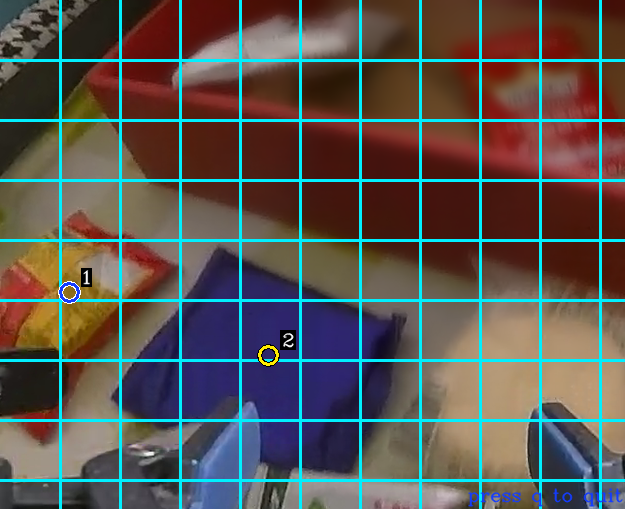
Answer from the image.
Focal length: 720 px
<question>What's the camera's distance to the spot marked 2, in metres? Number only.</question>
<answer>0.271</answer>
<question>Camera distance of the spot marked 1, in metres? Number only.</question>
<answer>0.311</answer>
